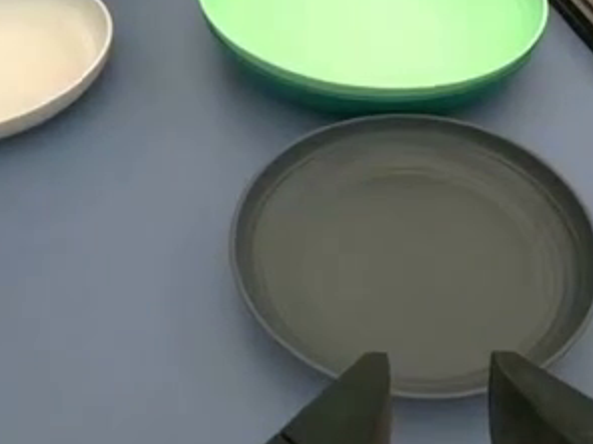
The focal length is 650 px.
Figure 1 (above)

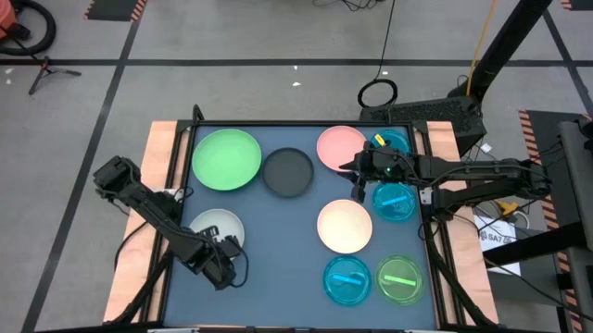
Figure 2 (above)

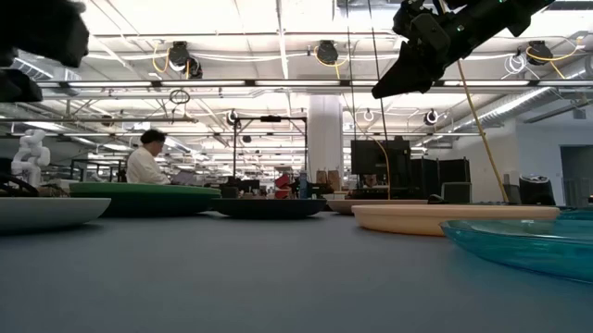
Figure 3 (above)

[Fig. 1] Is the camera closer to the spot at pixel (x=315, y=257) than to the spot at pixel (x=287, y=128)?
Yep.
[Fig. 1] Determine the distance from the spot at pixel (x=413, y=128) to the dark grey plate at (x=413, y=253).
92 mm.
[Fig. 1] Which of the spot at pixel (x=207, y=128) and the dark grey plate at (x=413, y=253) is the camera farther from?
The spot at pixel (x=207, y=128).
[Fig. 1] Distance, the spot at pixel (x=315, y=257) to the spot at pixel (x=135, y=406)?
119 mm.
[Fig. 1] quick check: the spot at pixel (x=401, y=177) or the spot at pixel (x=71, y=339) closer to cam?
The spot at pixel (x=71, y=339).
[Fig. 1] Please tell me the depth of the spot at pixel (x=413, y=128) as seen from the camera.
405 mm.
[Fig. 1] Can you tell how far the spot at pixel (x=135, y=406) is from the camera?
302 mm.
